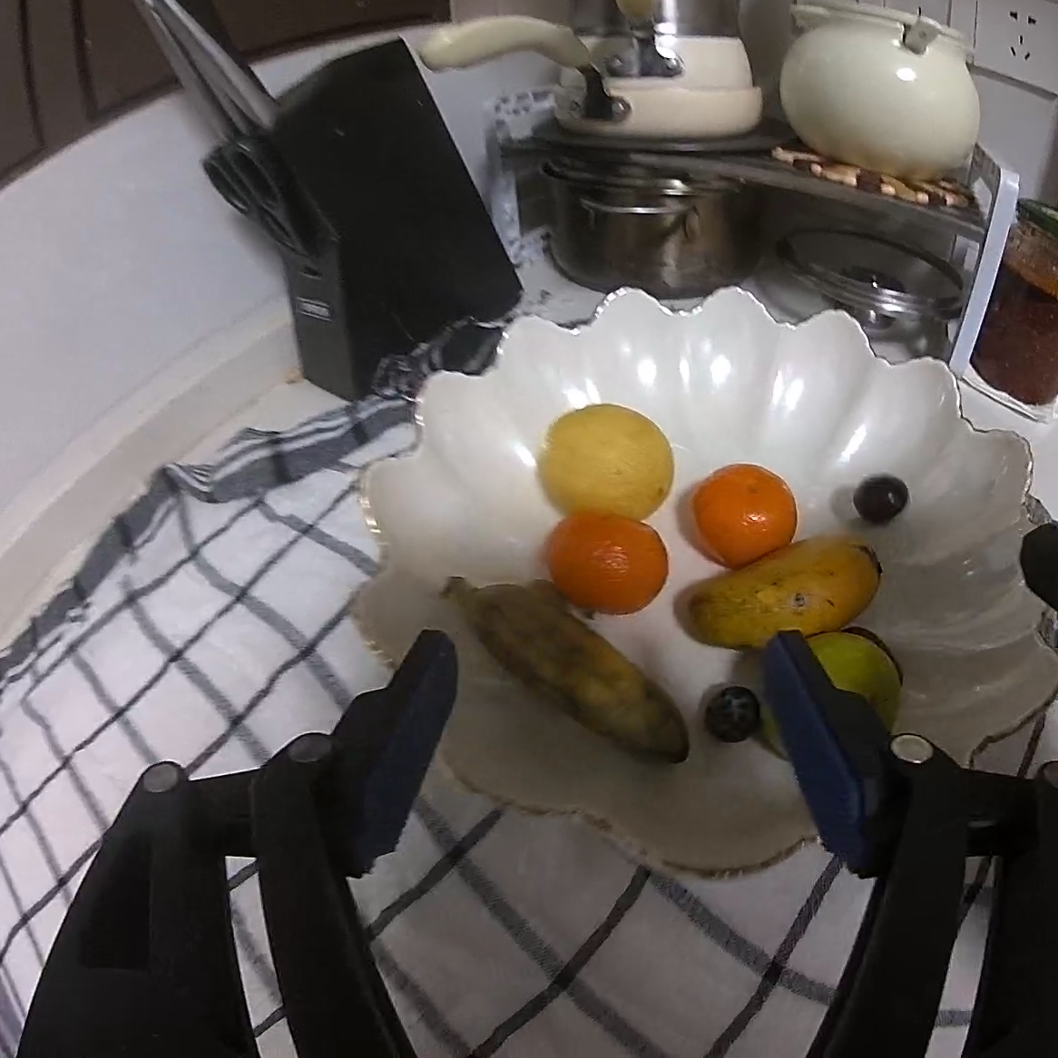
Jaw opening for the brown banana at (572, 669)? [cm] 2.9
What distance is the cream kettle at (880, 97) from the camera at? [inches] 10.8
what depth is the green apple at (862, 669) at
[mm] 160
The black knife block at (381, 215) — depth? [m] 0.294
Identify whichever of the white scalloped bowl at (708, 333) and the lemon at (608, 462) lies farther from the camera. white scalloped bowl
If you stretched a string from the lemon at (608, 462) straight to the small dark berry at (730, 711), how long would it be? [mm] 110
